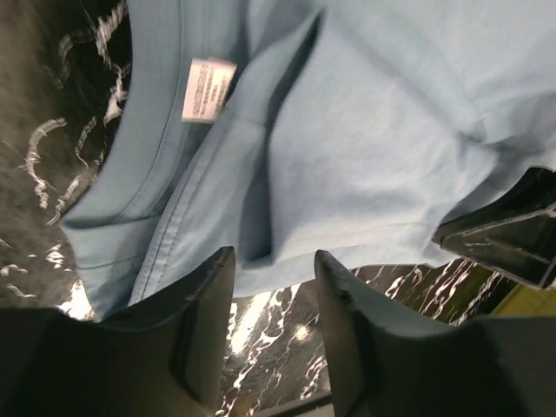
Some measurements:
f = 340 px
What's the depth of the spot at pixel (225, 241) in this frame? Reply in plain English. Looking through the camera, the spot at pixel (225, 241) is about 18.8 centimeters away.
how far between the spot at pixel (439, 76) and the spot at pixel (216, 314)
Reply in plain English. distance from the spot at pixel (439, 76) to the spot at pixel (216, 314) is roughly 20.3 centimeters
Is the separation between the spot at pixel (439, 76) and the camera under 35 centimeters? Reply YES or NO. YES
